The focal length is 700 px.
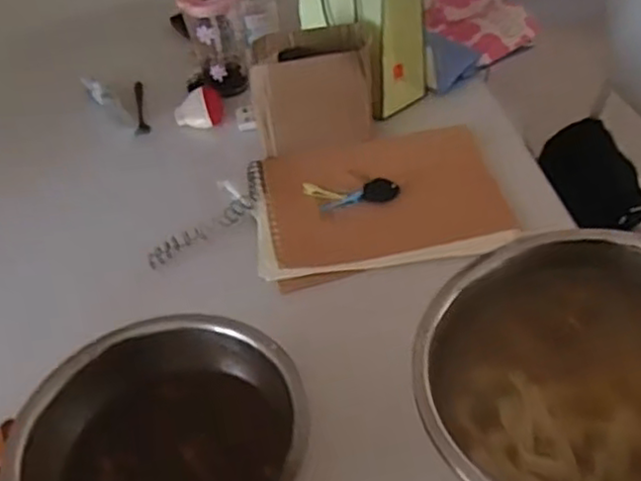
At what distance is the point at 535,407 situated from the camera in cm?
49.6

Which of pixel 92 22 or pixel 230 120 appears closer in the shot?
pixel 230 120

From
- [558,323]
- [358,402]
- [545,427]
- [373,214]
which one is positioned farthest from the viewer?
[373,214]

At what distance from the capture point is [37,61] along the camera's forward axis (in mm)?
1791

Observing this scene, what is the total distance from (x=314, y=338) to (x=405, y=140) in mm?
334

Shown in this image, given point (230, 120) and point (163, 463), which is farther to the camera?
point (230, 120)

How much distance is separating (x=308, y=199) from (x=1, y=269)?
1.329ft

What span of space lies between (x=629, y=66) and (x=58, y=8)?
4.378 feet

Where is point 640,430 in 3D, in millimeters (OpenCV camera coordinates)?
(233, 138, 484)

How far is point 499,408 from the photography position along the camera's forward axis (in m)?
0.504

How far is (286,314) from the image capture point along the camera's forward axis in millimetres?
753

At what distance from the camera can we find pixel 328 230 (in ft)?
2.738

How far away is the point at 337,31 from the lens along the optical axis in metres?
0.918

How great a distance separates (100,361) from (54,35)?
138.7cm

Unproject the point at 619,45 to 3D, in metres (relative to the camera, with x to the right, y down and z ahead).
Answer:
(0.517, -0.337, 1.182)

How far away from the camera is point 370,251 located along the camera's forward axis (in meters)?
0.801

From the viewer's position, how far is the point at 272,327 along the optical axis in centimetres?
74.1

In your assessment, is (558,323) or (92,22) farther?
(92,22)

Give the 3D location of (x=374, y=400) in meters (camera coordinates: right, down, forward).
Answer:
(0.055, 0.163, 0.701)

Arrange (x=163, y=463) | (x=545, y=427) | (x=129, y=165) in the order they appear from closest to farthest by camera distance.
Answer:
(x=545, y=427)
(x=163, y=463)
(x=129, y=165)

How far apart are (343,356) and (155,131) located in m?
0.497

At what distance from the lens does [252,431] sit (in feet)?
1.961

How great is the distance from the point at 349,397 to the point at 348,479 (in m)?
0.080
